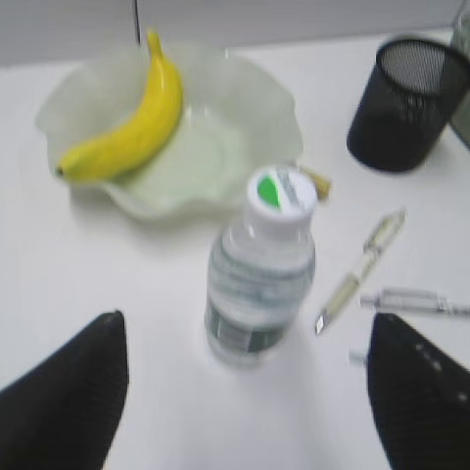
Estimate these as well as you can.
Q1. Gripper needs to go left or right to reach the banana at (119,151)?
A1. Left.

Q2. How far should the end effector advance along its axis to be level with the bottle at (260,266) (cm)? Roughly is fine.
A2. 10 cm.

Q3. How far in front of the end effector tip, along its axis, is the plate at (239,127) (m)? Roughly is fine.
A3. 0.36 m.

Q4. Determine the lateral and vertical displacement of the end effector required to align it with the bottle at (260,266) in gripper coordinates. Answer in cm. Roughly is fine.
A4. 1 cm right; 3 cm down.

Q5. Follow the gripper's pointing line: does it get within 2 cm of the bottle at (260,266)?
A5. No.

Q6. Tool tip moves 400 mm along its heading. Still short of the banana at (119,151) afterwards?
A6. No.

